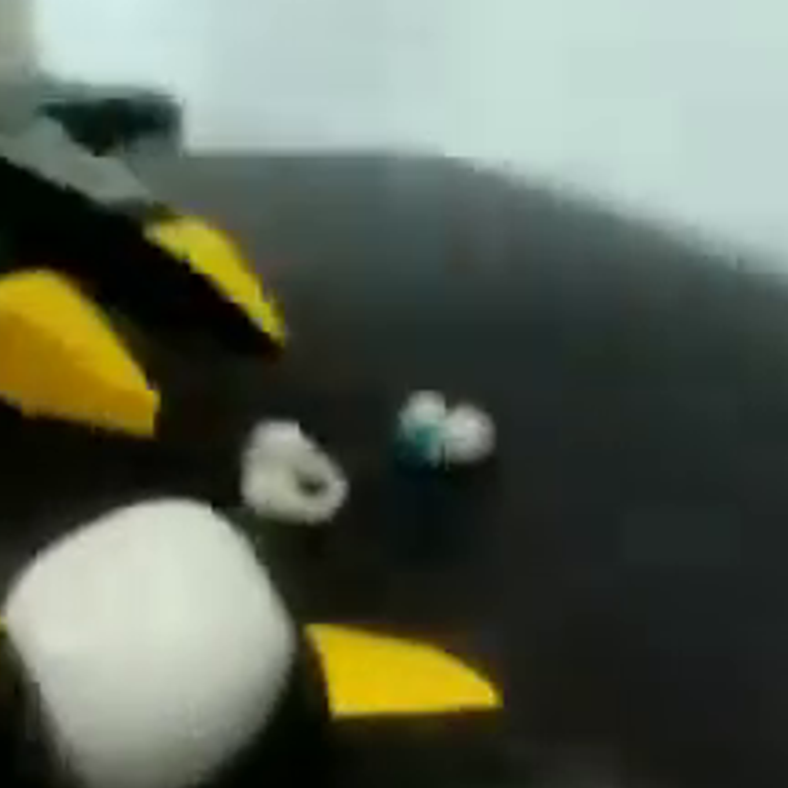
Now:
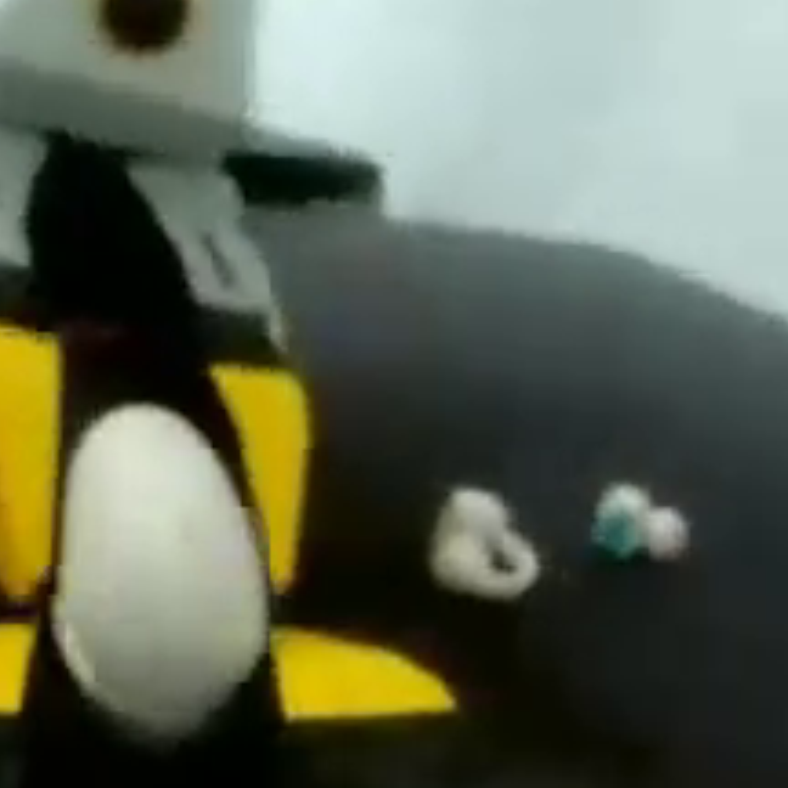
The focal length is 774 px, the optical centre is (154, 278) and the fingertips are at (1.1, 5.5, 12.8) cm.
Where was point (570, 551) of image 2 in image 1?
[375, 466]
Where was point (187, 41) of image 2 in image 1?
out of view
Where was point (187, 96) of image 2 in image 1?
out of view
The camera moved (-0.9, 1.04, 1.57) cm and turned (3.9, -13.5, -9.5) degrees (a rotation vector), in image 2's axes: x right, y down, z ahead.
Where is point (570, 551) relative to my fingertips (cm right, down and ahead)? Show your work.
In image 1: (375, 466)
Lens distortion: too large to triangulate
Depth ~ 18.0 cm
Right of the camera ~ 11.4 cm
Down from the camera ~ 7.5 cm
Offset = (right, down, depth) - fingertips = (11.4, 7.5, 18.0) - (1.1, 5.5, 12.8) = (10.3, 2.0, 5.2) cm
Between the fingers? no
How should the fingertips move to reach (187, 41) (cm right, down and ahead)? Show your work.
In image 1: out of view, so can't triangulate
Depth ~ 19.0 cm
Right of the camera ~ 0.8 cm
Down from the camera ~ -6.0 cm
Offset = (right, down, depth) - fingertips = (0.8, -6.0, 19.0) - (1.1, 5.5, 12.8) = (-0.3, -11.5, 6.2) cm
Between the fingers? no
